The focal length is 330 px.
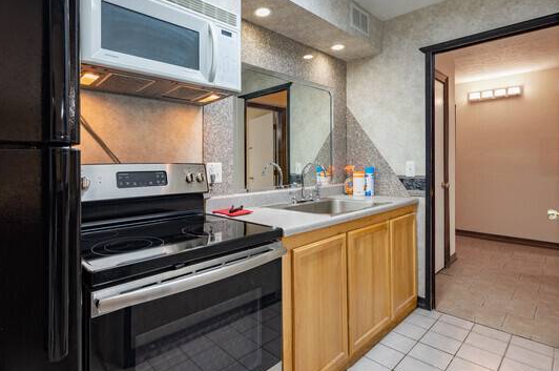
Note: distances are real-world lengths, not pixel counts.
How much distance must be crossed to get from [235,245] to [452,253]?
3.50 m

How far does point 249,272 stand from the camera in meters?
1.27

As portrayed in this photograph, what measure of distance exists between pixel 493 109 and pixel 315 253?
4.77 metres

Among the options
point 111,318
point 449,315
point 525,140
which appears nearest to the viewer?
point 111,318

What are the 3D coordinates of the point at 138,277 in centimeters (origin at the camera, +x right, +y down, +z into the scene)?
(-41, 27, 96)

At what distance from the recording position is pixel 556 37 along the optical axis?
3.36 m

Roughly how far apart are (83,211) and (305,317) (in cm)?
107

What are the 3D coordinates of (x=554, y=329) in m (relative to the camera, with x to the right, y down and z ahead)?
(1.93, 1.01, 2.29)

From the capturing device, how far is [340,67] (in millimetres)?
3027

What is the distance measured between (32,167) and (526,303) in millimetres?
3438

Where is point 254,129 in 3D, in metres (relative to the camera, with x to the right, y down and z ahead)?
(-0.17, -0.39, 2.31)

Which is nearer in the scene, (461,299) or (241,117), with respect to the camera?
(241,117)

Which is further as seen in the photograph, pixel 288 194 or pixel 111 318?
pixel 288 194

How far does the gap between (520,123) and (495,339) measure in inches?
148

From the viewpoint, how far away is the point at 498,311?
2.57m

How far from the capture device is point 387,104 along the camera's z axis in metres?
2.81

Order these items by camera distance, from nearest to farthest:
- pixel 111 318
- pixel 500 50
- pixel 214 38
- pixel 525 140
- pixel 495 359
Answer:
pixel 111 318, pixel 214 38, pixel 495 359, pixel 500 50, pixel 525 140

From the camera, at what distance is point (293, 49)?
2546 mm

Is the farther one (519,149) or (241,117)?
(519,149)

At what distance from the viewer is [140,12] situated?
128 centimetres

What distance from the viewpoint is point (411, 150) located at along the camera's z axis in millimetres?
2665

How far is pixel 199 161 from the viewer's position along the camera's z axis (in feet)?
6.26

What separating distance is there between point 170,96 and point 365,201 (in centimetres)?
152
